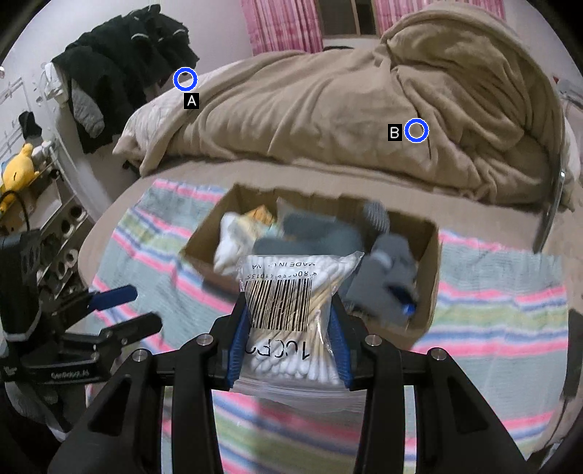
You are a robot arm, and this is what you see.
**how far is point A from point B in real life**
approx 1.887 meters

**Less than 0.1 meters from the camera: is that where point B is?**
Nope.

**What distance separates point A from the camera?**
Somewhere near 1.368 meters.

